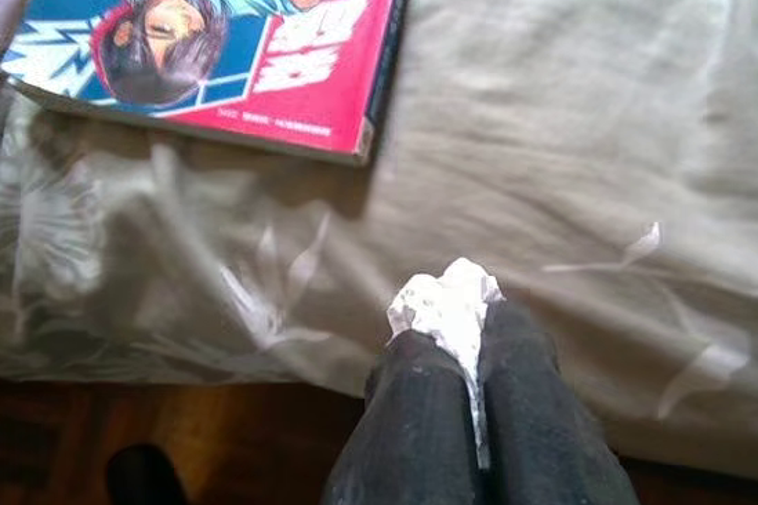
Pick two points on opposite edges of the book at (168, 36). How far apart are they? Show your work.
Real size ~ 17.4 cm
Endpoints: (25, 12), (390, 73)
Size in the image = sqrt((390 - 25)**2 + (73 - 12)**2) = 370 px
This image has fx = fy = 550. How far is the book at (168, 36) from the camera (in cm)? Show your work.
Depth = focal length * real size / size in the image = 550 * 17.4 / 370 = 25.9 cm
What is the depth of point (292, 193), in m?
0.262
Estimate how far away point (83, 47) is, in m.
0.257
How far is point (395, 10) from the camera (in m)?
0.255
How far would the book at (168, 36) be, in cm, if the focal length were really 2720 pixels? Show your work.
Depth = focal length * real size / size in the image = 2720 * 17.4 / 370 = 127.9 cm
